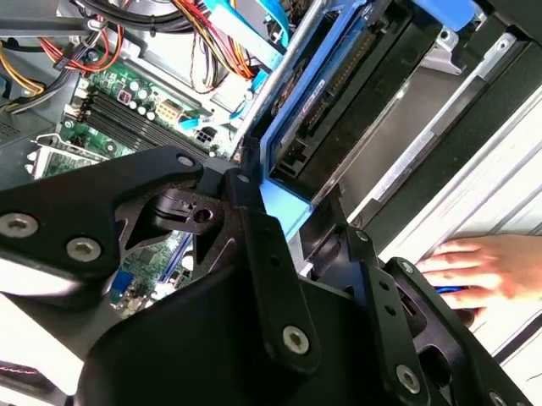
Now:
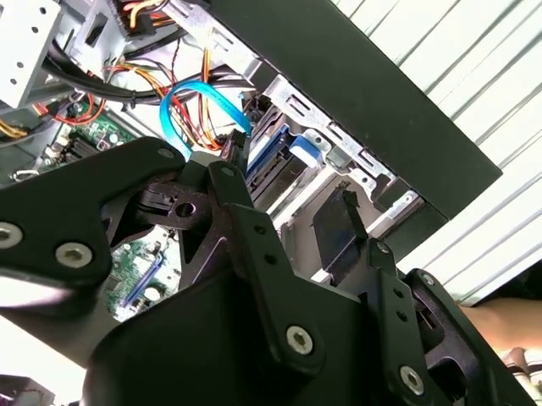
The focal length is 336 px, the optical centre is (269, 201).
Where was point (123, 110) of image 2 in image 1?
[140, 56]
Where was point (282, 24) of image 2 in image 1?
out of view
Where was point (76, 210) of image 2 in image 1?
on the gripper
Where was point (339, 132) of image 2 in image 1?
out of view
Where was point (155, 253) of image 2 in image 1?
hidden
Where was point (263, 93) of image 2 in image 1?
out of view
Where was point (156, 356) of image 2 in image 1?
on the gripper
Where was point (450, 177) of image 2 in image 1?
out of view
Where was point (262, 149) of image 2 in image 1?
[315, 19]
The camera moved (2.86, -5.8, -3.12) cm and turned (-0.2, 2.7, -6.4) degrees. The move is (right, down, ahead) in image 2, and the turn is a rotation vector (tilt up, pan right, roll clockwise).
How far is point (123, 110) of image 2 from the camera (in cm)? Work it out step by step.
In image 1: (140, 56)
Lens distortion: small
With the camera's turn undone = (140, 56) rotated by (0.2, -2.7, 6.4) degrees = (139, 37)
Shift in y = 37 - 110 = -73 px
Pixels from centre = 37 - 201 = -164 px
Depth = (focal length * move down - pixels from centre * move ahead) / shift = (336 * (-5.8) - (-164) * (-3.12)) / (-73) = (-1948.8 - 511.68) / (-73) = -2460.48 / (-73) = 33.7 cm
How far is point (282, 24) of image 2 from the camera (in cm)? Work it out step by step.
In image 1: out of view, so can't triangulate
Depth ≈ 14.5 cm
